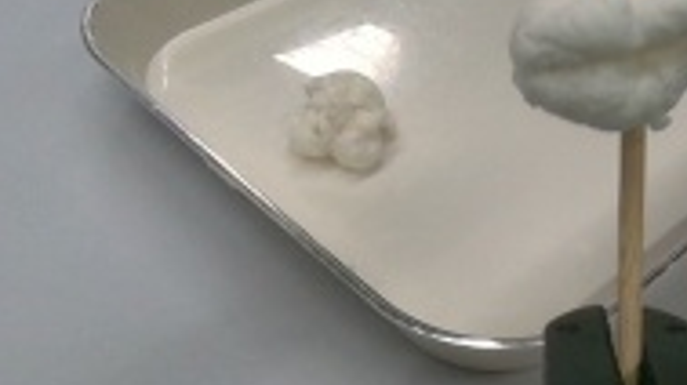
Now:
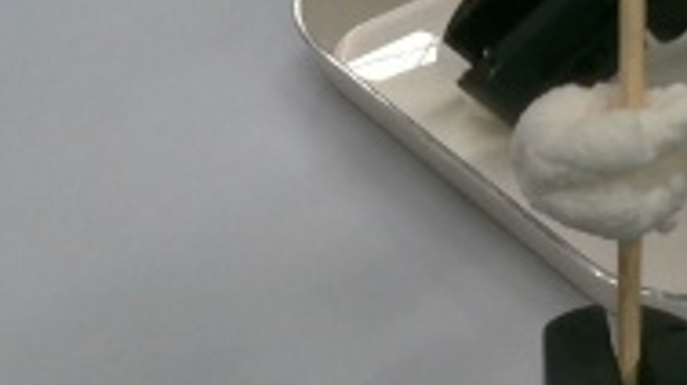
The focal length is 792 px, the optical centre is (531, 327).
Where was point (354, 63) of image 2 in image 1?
[166, 85]
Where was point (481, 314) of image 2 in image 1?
[282, 375]
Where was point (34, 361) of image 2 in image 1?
out of view
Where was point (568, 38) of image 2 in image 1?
moved
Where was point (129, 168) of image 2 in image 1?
out of view
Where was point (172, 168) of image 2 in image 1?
out of view
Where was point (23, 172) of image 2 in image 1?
out of view
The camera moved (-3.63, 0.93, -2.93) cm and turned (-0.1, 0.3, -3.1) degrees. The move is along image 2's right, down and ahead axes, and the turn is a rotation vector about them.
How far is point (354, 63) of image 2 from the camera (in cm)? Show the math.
Match in image 1: (166, 85)
Lens distortion: small
Corrected for the turn = (166, 85) rotated by (0.1, -0.3, 3.1) degrees = (174, 63)
Shift in x = 174 − 354 = -180 px
Pixels from centre = 174 − 531 = -357 px
Depth = (focal length × move right − pixels from centre × move ahead) ÷ shift = (792 × (-3.63) − (-357) × (-2.93)) ÷ (-180) = (-2874.96 − 1046.01) ÷ (-180) = -3920.97 ÷ (-180) = 21.8 cm
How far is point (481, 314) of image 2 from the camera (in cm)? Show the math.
Match in image 1: (282, 375)
Lens distortion: small
Corrected for the turn = (282, 375) rotated by (0.1, -0.3, 3.1) degrees = (275, 360)
Shift in x = 275 − 481 = -206 px
Pixels from centre = 275 − 531 = -256 px
Depth = (focal length × move right − pixels from centre × move ahead) ÷ shift = (792 × (-3.63) − (-256) × (-2.93)) ÷ (-206) = (-2874.96 − 750.08) ÷ (-206) = -3625.04 ÷ (-206) = 17.6 cm
